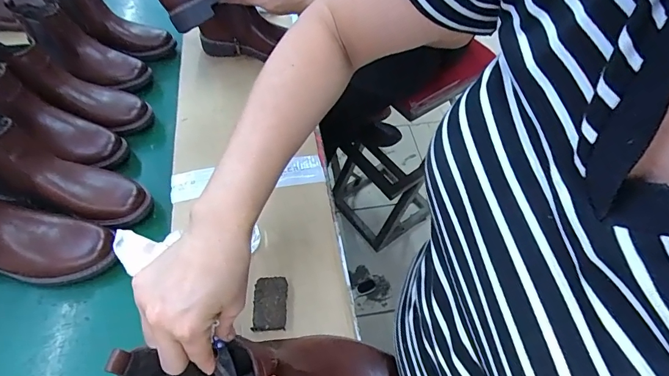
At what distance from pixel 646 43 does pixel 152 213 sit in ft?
2.147

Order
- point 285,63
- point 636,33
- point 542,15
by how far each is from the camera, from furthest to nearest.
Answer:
point 285,63 → point 542,15 → point 636,33

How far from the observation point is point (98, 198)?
61.8 centimetres

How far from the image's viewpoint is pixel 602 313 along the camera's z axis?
17.5cm

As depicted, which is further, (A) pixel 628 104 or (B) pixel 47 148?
(B) pixel 47 148

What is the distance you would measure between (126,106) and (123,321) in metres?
0.385

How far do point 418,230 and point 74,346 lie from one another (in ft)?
3.744

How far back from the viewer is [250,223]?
31.7cm

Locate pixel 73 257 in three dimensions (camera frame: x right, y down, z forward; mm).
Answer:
(-378, 100, 586)

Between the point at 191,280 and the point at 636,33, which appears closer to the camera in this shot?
the point at 636,33

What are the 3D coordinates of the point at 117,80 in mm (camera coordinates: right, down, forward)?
(-424, -210, 788)

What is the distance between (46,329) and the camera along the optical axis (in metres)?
0.559

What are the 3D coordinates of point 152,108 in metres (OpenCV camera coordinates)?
(-0.349, -0.152, 0.773)

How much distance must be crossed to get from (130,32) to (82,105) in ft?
0.726

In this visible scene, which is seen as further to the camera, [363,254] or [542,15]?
[363,254]

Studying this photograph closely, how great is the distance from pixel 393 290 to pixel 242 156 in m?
1.125

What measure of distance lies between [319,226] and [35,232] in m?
0.405

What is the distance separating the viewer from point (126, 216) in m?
0.631

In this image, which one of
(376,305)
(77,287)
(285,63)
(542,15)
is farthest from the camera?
(376,305)

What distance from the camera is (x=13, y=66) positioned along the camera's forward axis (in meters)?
0.644

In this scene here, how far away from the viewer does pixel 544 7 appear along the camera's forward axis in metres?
0.220

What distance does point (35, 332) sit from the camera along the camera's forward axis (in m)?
0.556

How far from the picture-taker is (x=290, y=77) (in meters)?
0.346
